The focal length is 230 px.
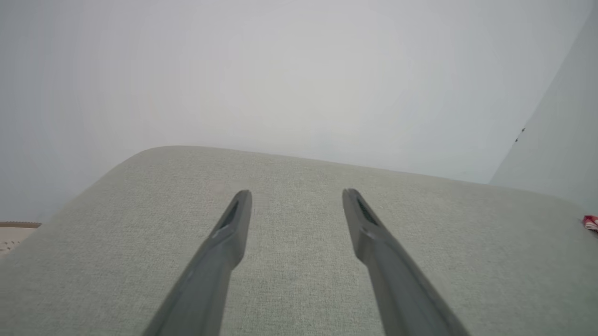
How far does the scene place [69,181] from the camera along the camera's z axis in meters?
0.563

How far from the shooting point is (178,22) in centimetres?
43.7

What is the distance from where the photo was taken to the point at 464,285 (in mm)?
232

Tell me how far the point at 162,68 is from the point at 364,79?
17.27 inches

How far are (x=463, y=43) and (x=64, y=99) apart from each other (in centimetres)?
89.1

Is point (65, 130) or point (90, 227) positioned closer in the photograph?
point (90, 227)

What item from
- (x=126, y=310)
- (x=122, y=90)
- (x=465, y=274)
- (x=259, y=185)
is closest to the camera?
(x=126, y=310)

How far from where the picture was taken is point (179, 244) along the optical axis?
0.240 metres

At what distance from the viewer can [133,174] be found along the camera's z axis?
1.127 ft

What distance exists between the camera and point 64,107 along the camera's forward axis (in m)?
0.480

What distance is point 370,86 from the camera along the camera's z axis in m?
0.529

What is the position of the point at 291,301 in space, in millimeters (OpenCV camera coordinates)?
(-5, 129, 205)

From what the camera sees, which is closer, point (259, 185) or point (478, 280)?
point (478, 280)

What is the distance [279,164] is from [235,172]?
0.078 m

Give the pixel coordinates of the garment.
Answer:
(591,223)

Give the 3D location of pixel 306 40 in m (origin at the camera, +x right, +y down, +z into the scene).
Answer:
(0.020, -0.250, 0.475)

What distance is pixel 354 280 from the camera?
230 mm

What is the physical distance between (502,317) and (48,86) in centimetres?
83.0
